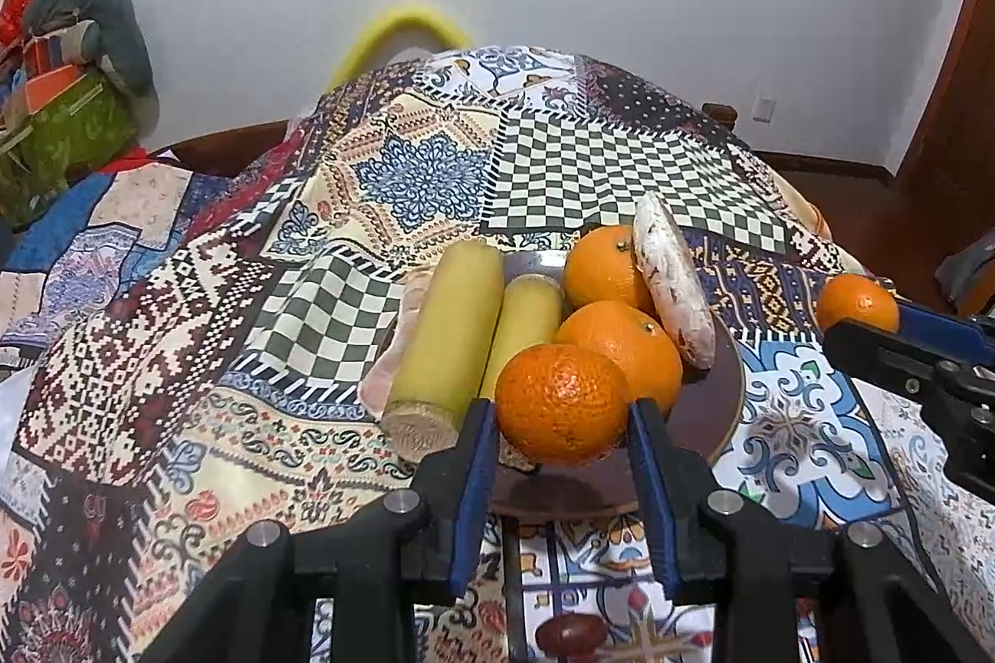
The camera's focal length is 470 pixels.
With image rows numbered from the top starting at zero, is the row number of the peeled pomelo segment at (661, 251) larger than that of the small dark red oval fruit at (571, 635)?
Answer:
no
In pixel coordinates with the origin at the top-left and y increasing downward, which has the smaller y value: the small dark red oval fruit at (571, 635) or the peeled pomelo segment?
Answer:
the peeled pomelo segment
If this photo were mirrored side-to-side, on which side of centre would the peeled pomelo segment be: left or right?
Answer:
left
